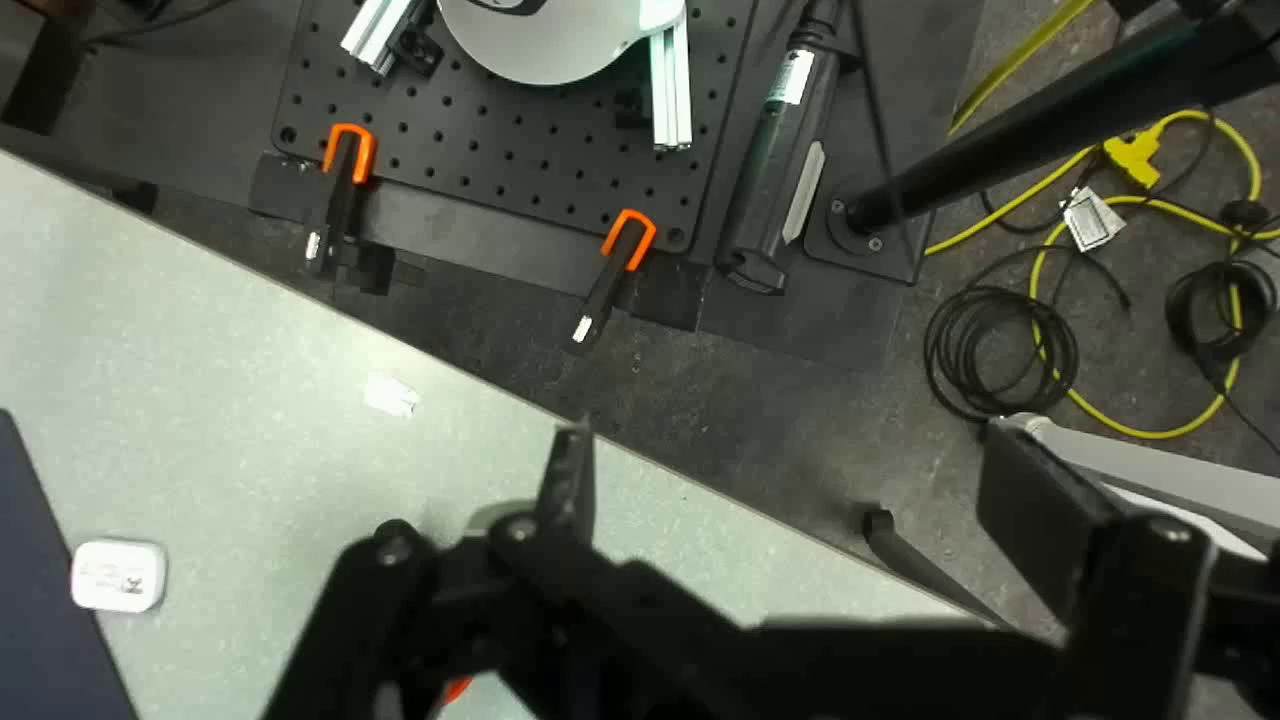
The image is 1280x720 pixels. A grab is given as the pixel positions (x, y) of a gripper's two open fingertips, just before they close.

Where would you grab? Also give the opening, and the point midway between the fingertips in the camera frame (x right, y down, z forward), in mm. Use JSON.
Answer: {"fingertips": [[314, 195], [368, 207]], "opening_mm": 39, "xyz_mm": [-211, -113, 511]}

